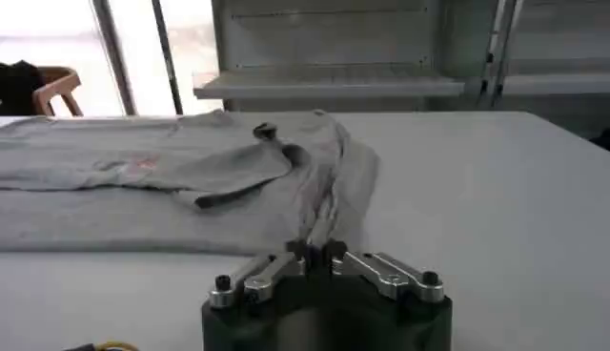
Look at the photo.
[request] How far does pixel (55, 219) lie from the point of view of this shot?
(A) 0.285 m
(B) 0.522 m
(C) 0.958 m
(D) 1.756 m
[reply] A
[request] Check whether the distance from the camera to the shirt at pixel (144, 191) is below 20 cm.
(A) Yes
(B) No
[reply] B
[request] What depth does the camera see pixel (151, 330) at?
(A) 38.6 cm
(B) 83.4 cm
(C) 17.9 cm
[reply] C
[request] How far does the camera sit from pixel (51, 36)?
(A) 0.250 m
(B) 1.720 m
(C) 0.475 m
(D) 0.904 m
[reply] B
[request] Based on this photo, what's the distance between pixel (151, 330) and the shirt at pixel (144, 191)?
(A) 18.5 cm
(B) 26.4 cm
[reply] A
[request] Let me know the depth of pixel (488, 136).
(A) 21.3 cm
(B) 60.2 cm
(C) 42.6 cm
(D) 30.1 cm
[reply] C
